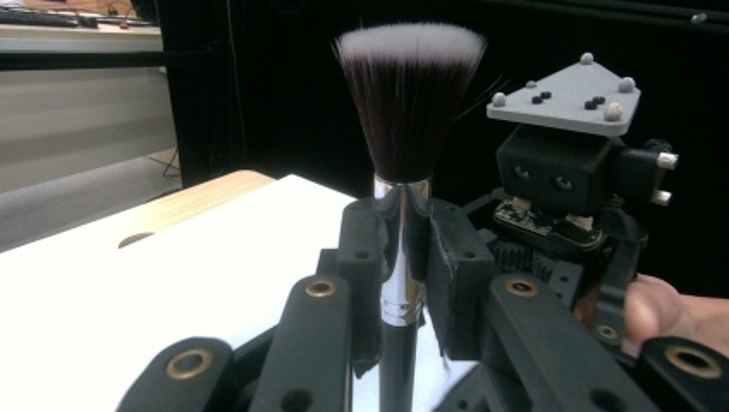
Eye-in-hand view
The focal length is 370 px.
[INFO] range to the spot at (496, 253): 19 centimetres
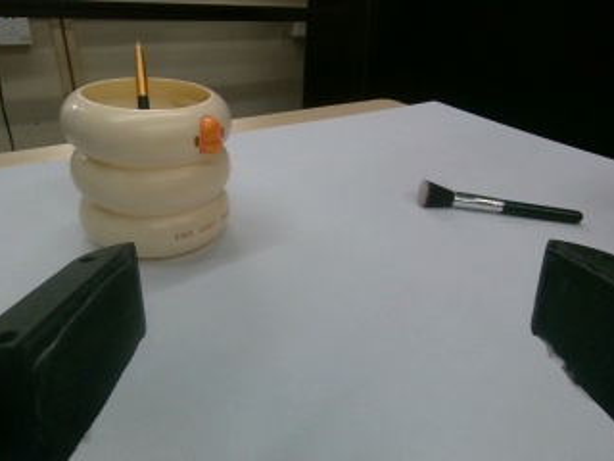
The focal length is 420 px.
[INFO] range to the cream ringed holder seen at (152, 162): 24 centimetres
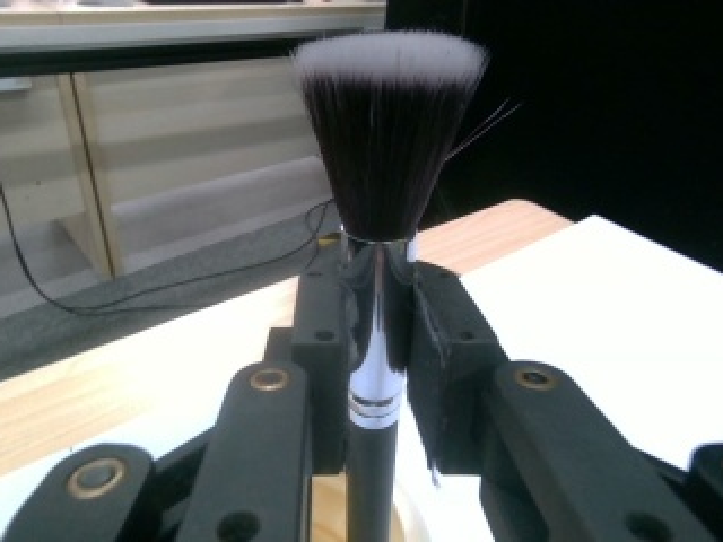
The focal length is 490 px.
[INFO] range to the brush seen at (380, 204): 9 centimetres
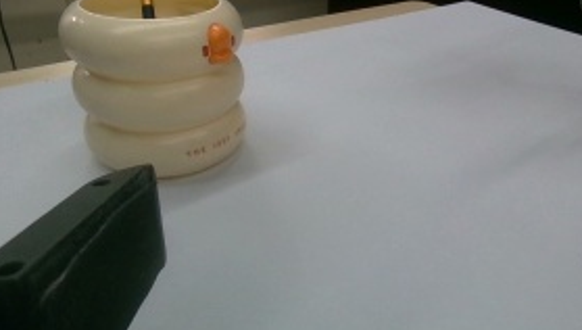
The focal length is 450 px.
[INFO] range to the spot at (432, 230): 26 centimetres
